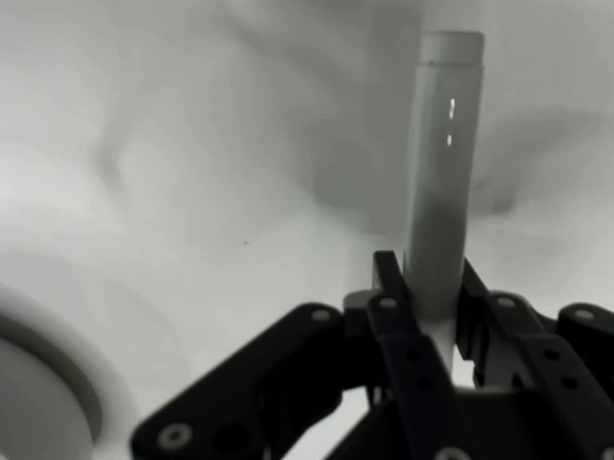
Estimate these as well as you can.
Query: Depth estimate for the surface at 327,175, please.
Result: That's 7.5 inches.
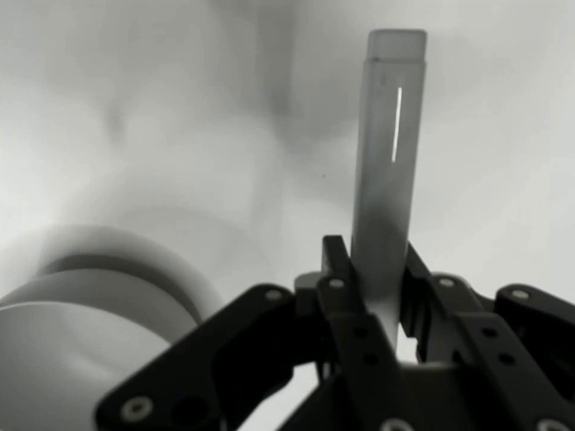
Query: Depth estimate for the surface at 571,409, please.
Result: That's 2.9 inches.
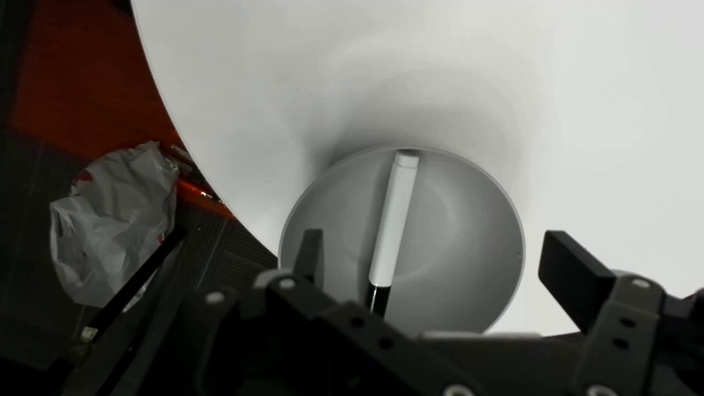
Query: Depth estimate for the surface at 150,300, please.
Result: That's 49.7 inches.
